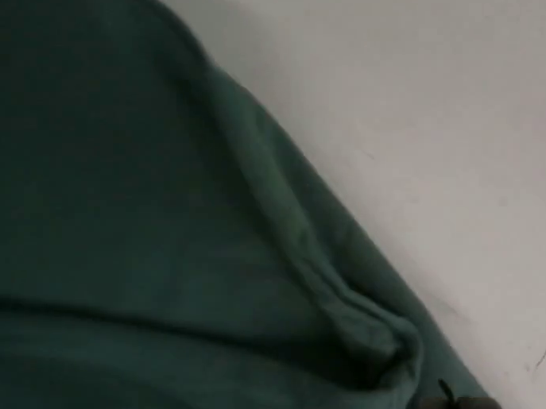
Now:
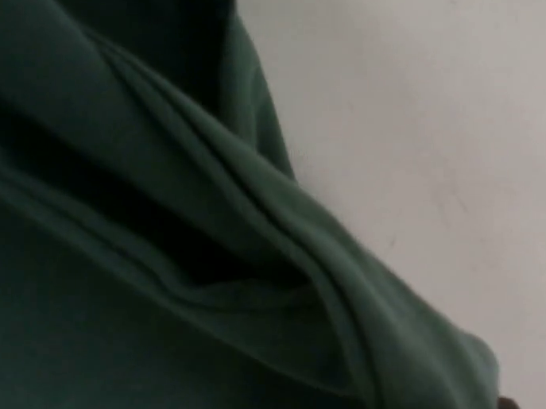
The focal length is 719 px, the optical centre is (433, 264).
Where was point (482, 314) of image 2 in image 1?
[429, 247]
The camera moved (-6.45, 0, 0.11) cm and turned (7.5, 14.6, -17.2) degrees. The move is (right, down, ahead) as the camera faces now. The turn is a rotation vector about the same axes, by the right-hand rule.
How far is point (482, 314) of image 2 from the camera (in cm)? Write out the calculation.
Match in image 1: (429, 247)
Lens distortion: small
With the camera's turn undone = (429, 247) rotated by (-7.5, -14.6, 17.2) degrees = (235, 313)
Disparity in x = 235 - 482 = -247 px
Pixels from centre = 235 - 433 = -198 px
Depth = (focal length * move right - pixels from centre * move ahead) / disparity = (719 * (-6.45) - (-198) * 0.11) / (-247) = (-4637.55 - (-21.78)) / (-247) = -4615.77 / (-247) = 18.7 cm
